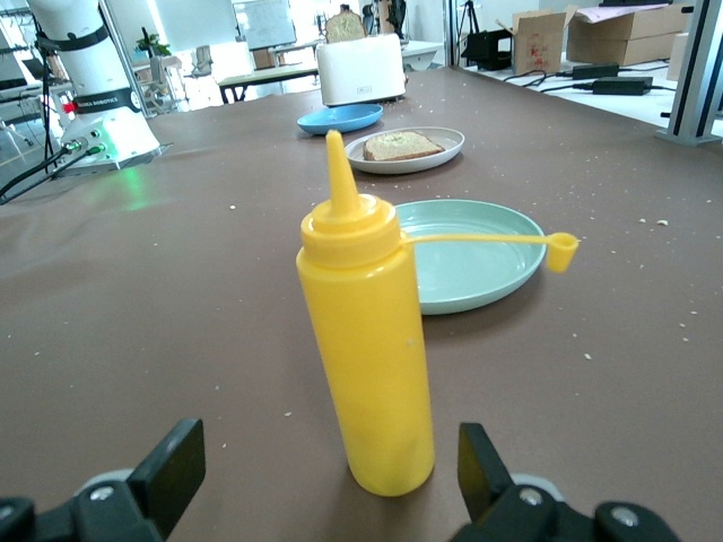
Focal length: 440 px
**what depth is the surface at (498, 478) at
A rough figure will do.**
About 114 millimeters

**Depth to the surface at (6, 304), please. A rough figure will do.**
About 467 millimeters

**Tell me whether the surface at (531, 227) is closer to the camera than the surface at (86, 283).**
Yep

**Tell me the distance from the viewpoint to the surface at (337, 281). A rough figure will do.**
About 158 millimeters

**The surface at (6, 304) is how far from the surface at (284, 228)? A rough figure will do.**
About 310 millimeters

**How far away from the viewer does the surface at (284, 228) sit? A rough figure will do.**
About 543 millimeters

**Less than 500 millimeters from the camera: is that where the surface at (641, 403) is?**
Yep

